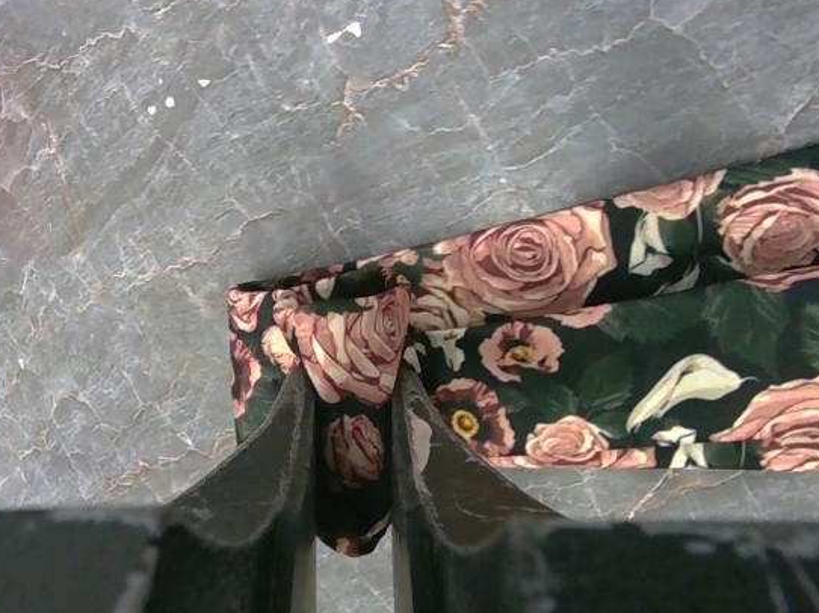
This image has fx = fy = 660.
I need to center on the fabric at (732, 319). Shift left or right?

right

